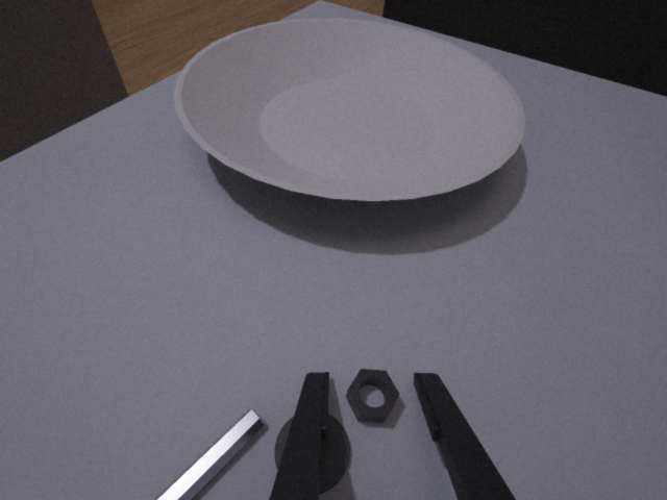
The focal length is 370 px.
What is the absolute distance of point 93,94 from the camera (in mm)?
535

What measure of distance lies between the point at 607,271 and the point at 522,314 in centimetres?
4.6

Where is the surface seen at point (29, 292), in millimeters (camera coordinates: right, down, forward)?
(-102, 14, 124)

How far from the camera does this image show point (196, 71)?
0.179 m

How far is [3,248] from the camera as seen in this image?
13.5 cm

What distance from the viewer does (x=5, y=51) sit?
428mm

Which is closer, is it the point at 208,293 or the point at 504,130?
the point at 208,293

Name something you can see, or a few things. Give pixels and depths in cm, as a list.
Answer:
- nut [383,385]: 10.7 cm
- plate [349,109]: 20.1 cm

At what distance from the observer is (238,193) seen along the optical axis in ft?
0.526

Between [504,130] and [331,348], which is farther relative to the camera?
[504,130]

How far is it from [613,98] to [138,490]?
0.312m

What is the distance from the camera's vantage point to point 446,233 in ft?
0.501

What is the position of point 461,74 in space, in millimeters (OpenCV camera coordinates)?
(71, -97, 204)

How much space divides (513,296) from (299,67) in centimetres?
17.3

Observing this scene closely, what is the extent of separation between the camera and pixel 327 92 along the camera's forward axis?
21.1 cm

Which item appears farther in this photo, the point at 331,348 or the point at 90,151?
the point at 90,151

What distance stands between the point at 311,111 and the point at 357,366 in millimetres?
139

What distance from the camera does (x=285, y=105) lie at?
7.85 inches
